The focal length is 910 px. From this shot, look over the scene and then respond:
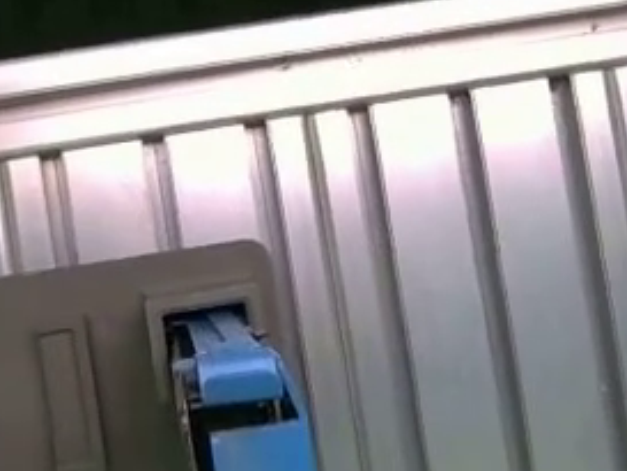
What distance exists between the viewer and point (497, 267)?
0.363 meters

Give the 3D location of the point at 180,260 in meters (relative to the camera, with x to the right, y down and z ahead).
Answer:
(-0.050, 0.009, 0.337)

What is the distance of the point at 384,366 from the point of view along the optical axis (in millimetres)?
355

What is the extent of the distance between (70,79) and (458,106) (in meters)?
0.150

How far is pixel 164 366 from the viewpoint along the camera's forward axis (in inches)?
12.71

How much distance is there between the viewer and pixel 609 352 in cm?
36.8

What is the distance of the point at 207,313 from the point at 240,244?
34 mm

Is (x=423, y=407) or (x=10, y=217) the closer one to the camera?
(x=10, y=217)

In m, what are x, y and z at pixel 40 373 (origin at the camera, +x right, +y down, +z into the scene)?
(-0.100, 0.051, 0.326)

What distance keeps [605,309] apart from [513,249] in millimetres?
42

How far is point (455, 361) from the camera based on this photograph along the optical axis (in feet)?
1.178

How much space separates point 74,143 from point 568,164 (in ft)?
0.625

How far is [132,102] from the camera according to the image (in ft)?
1.117

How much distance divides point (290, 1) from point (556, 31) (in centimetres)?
79.7

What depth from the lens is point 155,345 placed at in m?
0.322

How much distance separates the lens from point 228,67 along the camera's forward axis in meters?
0.346

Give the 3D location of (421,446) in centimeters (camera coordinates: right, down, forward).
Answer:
(4.0, 8.0, 35.7)

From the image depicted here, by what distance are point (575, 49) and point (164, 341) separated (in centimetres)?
19.4

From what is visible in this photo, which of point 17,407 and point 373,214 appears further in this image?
point 373,214

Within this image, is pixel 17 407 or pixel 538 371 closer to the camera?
pixel 17 407

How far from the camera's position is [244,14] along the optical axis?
1.117 m
